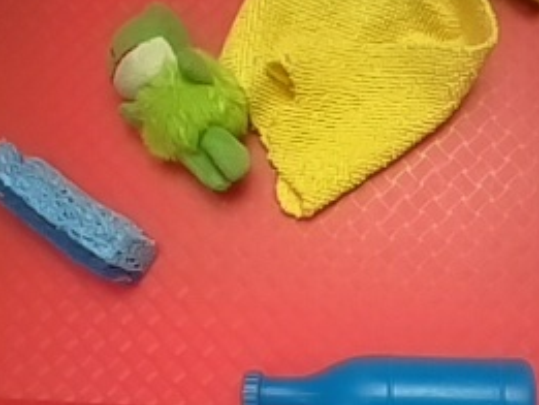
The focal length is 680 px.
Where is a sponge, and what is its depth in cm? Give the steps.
Location: (83, 228)
Edges: (47, 239), (81, 190)
Span in pixels = √((81 - 47)² + (239 - 190)²) = 60 px
Physical span ≈ 2.3 cm
Distance = focal length · physical span / span in pixels = 680 · 2.3 / 60 = 26.1 cm
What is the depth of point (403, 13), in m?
0.273
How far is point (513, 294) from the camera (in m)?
0.279
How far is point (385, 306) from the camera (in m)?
0.280
